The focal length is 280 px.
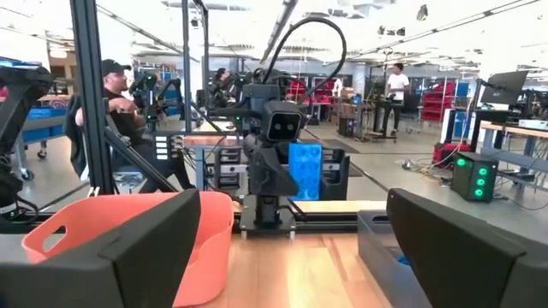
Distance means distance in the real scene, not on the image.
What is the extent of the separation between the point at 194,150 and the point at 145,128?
394mm

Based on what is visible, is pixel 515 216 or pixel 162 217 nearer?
pixel 162 217

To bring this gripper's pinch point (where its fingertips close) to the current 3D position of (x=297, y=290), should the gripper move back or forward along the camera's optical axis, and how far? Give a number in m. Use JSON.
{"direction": "forward", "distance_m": 0.333}

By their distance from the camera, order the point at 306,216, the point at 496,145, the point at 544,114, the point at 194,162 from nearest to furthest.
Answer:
the point at 306,216 → the point at 194,162 → the point at 544,114 → the point at 496,145

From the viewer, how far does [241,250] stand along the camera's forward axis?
550mm

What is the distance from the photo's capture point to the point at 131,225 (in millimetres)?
72

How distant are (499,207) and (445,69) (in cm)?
316.8

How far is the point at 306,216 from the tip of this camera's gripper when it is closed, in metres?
0.57

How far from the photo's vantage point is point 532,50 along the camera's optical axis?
4235 mm

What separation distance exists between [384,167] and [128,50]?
4.35 m

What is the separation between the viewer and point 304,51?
15.718ft

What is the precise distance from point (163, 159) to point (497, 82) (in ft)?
13.41

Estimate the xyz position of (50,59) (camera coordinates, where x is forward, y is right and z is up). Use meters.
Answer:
(4.291, -3.476, 1.450)

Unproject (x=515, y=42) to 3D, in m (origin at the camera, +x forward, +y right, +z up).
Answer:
(4.329, 3.829, 1.732)

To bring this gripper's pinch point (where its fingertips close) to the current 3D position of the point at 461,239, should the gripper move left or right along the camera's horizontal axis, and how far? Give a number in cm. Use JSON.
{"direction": "right", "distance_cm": 3.7}

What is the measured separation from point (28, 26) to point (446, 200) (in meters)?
6.11

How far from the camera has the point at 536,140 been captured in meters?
3.15

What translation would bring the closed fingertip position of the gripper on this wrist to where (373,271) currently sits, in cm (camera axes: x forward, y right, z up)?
(36.2, 16.2, -18.7)

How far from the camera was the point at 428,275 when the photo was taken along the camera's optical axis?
0.08 metres

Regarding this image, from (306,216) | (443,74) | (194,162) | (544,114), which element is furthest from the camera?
(443,74)

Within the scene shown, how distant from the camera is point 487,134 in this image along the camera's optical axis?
3.44m

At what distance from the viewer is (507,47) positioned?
14.468ft

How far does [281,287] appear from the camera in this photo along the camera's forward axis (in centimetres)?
45.0

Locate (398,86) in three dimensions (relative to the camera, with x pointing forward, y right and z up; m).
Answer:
(5.079, 2.319, 1.201)

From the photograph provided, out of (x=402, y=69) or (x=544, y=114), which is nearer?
(x=544, y=114)

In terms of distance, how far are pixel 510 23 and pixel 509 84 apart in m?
1.73

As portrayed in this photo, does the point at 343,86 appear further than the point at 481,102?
Yes
